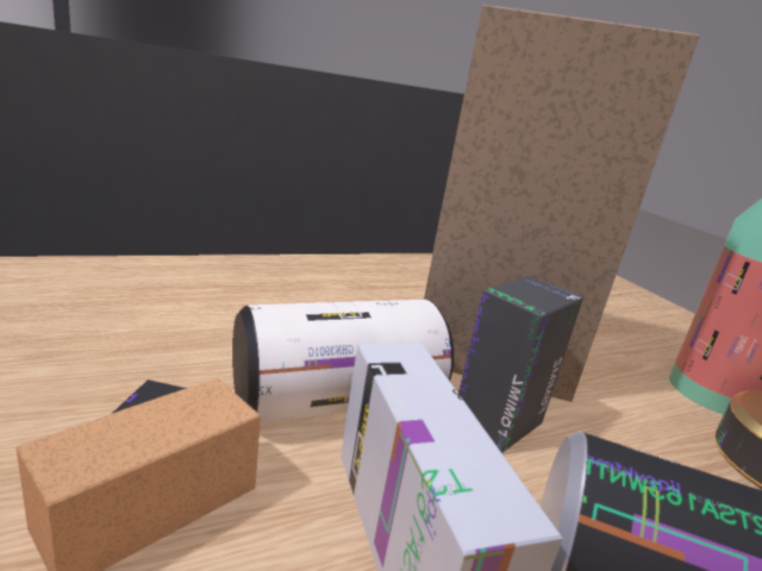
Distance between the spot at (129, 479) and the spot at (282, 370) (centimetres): 9 cm
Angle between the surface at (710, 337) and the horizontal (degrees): 90 degrees
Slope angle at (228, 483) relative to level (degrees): 90 degrees
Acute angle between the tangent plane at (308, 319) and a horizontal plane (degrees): 16 degrees
